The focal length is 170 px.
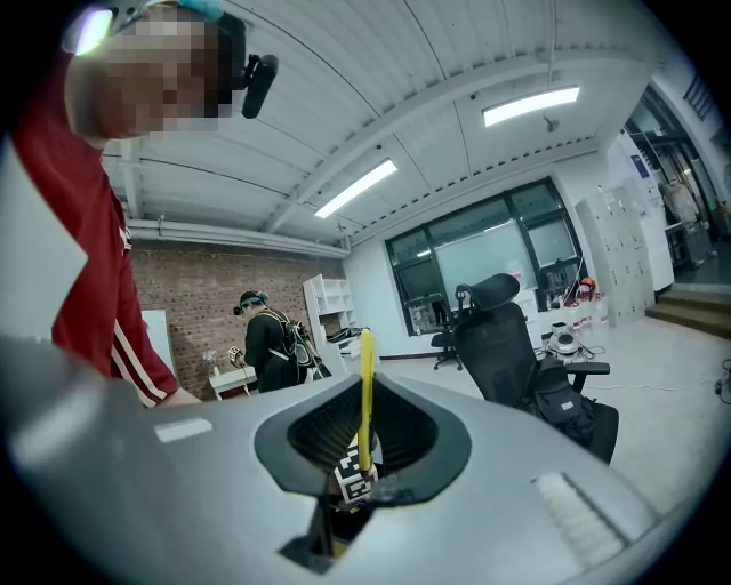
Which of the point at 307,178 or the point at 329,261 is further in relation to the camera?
the point at 329,261

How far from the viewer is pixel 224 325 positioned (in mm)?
1864

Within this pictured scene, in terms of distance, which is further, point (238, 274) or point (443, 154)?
point (238, 274)

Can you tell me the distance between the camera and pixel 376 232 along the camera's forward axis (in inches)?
134.24

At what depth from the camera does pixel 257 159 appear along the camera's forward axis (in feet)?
4.385

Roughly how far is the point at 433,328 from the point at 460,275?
113.2 centimetres

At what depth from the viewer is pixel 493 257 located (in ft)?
8.384

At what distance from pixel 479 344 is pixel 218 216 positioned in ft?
10.322

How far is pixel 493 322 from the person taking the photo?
0.682 meters

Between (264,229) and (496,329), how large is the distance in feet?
10.388

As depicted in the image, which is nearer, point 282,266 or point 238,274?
point 238,274

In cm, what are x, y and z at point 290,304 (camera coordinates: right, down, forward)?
(-132.1, 25.8, 277.4)

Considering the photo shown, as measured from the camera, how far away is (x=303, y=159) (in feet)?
5.065

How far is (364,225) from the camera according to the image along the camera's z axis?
136.55 inches

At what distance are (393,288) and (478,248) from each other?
5.742 ft

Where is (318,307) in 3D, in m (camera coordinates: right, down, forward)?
(-0.855, 0.317, 2.855)

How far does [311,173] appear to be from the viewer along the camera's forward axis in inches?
69.91

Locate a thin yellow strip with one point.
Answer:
(367, 389)
